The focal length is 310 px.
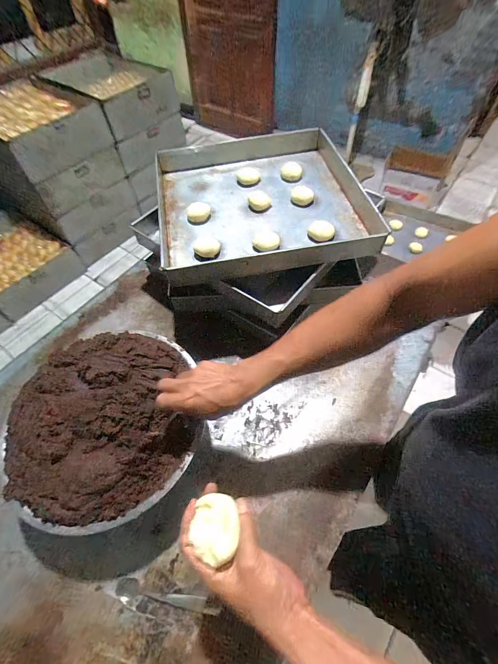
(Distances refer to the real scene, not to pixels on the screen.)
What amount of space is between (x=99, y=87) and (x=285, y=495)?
2.619m

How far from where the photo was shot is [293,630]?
292mm

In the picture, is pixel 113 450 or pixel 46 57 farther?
pixel 46 57

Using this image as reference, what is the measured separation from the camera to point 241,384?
0.433 meters

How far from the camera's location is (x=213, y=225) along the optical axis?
2.423 feet

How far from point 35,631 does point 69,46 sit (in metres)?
2.824

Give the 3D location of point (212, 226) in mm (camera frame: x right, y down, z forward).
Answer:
(-88, -252, 735)

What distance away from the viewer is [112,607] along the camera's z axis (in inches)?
19.24

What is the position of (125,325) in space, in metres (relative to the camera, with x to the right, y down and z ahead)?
(-0.325, -0.018, 0.810)

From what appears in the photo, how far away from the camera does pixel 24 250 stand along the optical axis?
5.912ft

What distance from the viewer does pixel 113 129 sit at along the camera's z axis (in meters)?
1.750

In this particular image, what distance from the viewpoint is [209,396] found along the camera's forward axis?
43.7cm

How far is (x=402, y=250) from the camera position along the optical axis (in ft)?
4.571

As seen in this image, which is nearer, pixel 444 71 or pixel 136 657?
pixel 136 657

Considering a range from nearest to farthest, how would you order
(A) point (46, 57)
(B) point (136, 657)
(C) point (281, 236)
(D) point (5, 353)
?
1. (B) point (136, 657)
2. (C) point (281, 236)
3. (D) point (5, 353)
4. (A) point (46, 57)

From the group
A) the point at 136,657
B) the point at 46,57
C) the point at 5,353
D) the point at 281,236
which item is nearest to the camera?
the point at 136,657

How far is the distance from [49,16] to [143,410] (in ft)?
8.467

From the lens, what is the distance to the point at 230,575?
1.017ft

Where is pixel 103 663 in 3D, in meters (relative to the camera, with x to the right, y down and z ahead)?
(-0.217, 0.495, 0.457)

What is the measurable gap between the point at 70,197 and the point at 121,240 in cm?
37.1

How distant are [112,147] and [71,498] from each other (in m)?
1.887

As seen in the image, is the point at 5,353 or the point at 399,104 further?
the point at 399,104

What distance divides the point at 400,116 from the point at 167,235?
216.2 centimetres
